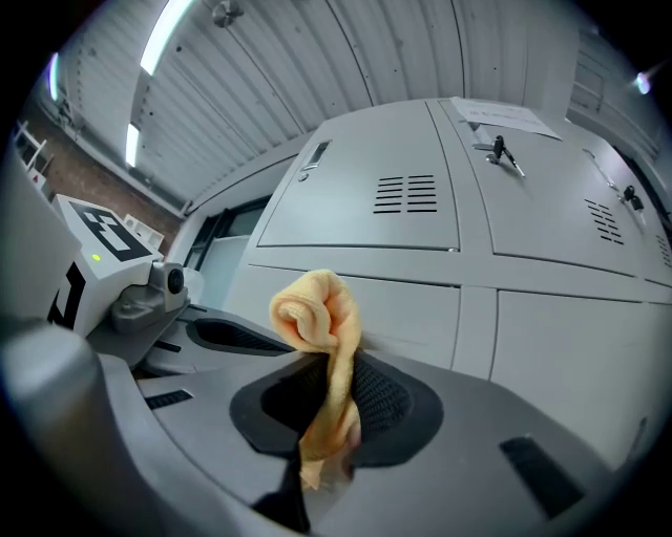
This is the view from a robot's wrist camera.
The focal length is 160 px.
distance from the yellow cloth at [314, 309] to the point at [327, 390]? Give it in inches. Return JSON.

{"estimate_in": 2.4}

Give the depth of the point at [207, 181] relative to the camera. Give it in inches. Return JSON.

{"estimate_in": 88.1}

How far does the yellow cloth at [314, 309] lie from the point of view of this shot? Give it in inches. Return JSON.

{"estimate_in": 3.7}

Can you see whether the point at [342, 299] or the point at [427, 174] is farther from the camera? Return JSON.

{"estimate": "point at [427, 174]"}

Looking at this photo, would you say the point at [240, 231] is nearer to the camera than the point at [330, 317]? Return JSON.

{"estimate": false}

